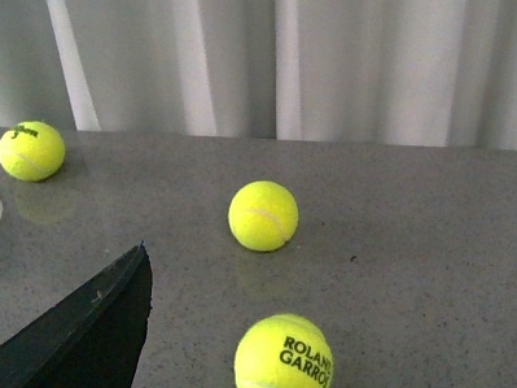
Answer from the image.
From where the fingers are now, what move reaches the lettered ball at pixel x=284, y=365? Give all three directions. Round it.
3 centimetres to the left, 21 centimetres down and 13 centimetres forward
